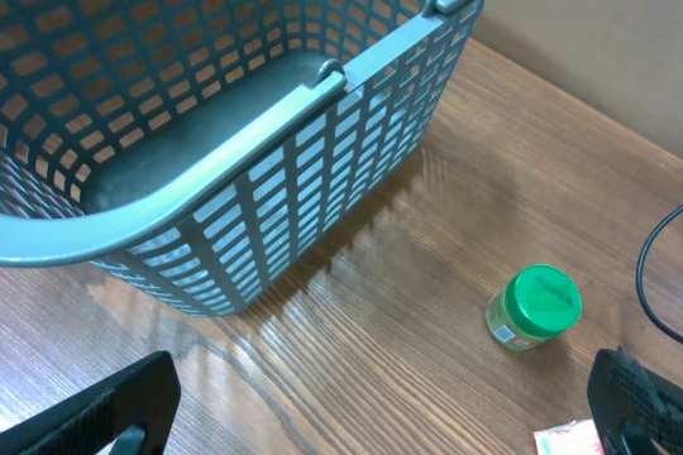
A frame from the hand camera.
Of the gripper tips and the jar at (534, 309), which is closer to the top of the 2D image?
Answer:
the jar at (534, 309)
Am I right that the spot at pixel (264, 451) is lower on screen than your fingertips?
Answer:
yes
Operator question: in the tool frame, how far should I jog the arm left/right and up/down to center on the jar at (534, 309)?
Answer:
right by 13.6cm / down by 15.9cm
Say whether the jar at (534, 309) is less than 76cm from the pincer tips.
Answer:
yes
